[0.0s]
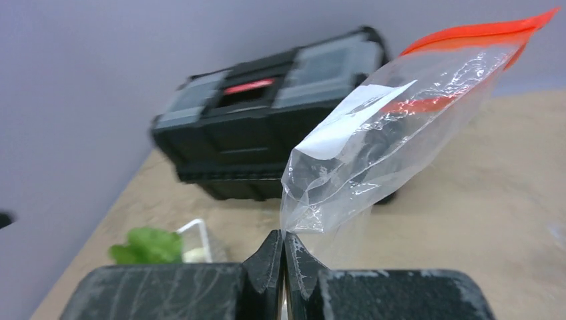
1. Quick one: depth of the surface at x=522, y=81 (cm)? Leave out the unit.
47.7
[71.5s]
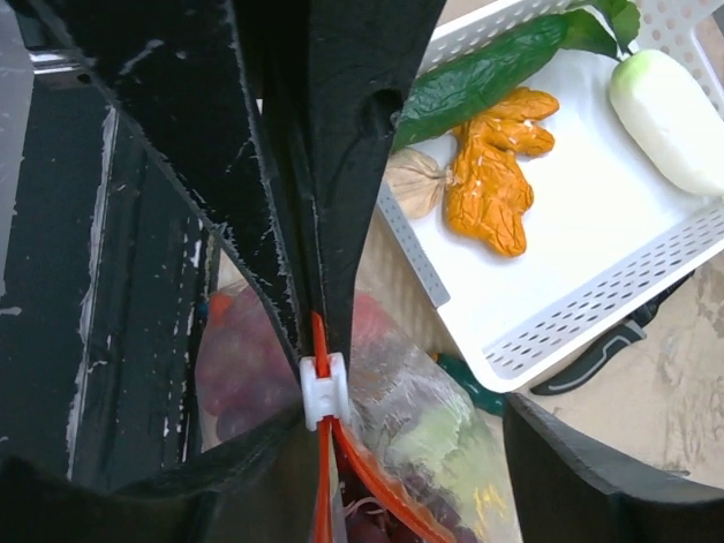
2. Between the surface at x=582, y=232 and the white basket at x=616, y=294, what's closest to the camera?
white basket at x=616, y=294
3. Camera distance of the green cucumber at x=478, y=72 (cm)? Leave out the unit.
32.5
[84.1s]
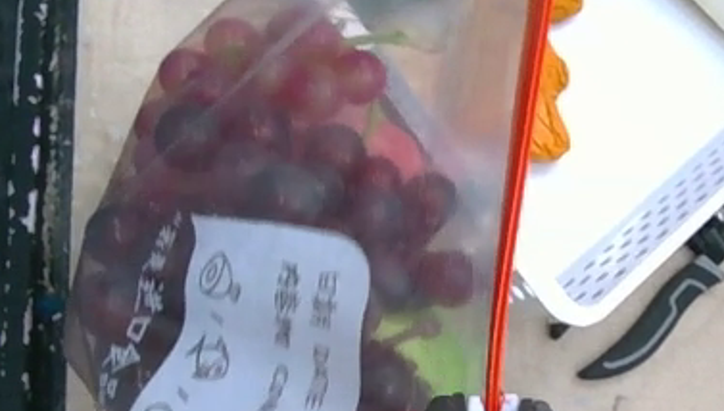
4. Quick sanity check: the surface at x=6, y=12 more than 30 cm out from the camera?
yes
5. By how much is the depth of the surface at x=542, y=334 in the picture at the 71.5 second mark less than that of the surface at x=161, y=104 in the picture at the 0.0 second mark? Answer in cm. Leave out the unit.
49.1
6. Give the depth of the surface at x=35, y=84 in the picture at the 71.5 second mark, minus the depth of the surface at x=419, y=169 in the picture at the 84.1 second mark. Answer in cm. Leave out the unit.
16.2
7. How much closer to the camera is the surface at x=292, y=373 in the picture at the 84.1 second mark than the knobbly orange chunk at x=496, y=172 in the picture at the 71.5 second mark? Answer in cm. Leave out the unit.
17.0
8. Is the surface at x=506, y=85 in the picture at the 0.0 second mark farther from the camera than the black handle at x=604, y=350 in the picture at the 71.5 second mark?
yes
